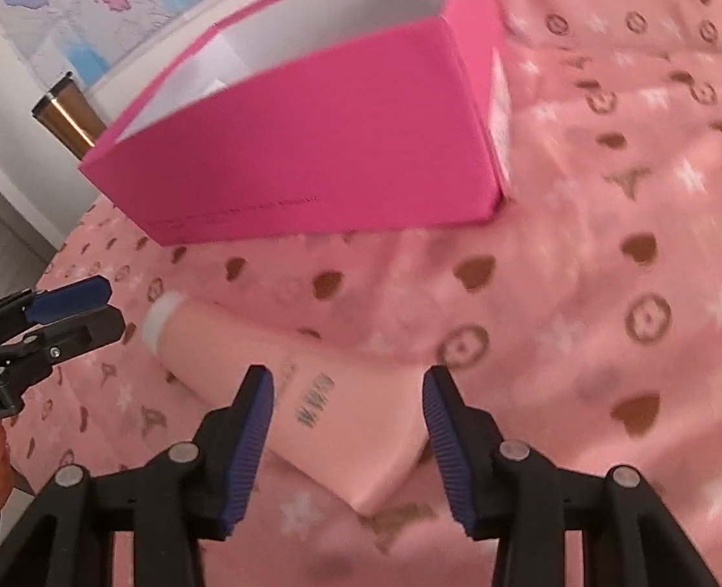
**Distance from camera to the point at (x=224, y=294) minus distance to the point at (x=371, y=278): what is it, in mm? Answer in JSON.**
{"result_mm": 42}

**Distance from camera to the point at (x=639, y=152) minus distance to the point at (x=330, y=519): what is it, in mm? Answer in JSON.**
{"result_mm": 32}

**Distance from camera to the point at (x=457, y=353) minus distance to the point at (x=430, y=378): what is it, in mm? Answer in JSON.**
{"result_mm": 42}

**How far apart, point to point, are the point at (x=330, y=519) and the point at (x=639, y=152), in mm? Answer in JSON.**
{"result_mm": 227}

